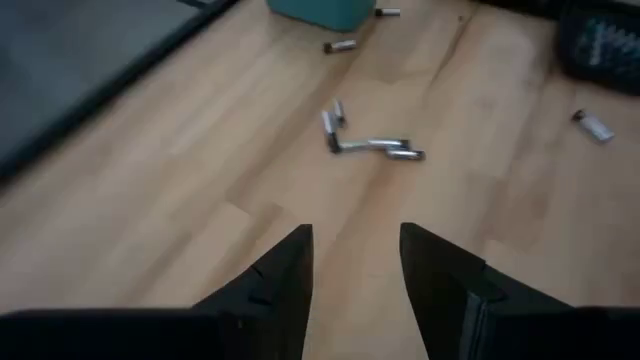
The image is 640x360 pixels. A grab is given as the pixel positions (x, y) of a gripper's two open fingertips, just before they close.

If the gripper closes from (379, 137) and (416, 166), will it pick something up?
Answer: No

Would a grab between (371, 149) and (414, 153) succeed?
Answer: No

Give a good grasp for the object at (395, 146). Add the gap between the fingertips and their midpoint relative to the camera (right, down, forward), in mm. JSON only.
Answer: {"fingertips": [[395, 137], [395, 165]], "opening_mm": 43, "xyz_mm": [90, -39, 398]}

